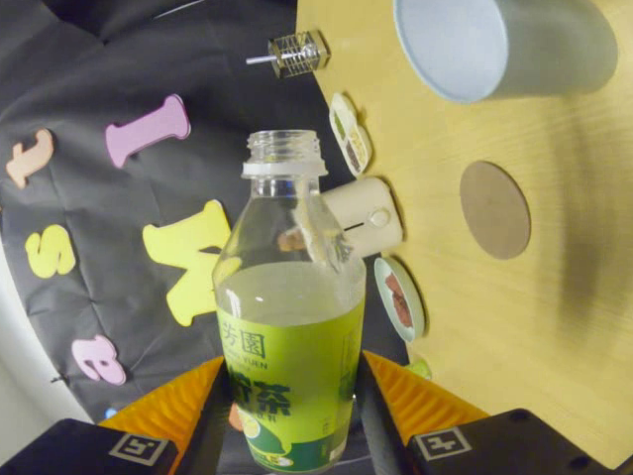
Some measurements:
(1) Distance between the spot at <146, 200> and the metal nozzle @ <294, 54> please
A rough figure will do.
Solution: The distance is about 63 cm.
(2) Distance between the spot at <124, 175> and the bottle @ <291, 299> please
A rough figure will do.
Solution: The distance is about 94 cm.
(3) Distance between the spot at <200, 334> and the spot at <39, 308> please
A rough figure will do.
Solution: The distance is about 70 cm.
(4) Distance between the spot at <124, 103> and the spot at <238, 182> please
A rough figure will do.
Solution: The distance is about 50 cm.
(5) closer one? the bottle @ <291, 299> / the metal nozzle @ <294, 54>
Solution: Going with the bottle.
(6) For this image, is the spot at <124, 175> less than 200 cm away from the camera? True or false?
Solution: True
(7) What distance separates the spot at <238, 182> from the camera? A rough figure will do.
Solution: The camera is 84 cm from the spot at <238, 182>.
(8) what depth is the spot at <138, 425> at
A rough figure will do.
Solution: Approximately 7 cm.
